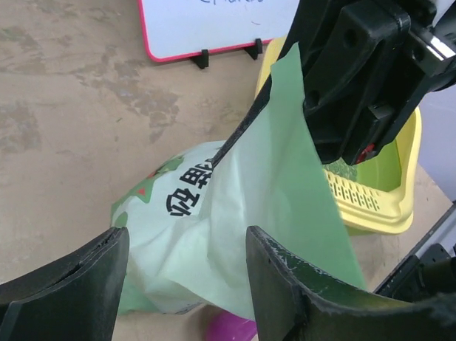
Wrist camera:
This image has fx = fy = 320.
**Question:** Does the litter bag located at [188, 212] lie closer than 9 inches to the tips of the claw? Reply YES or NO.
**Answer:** YES

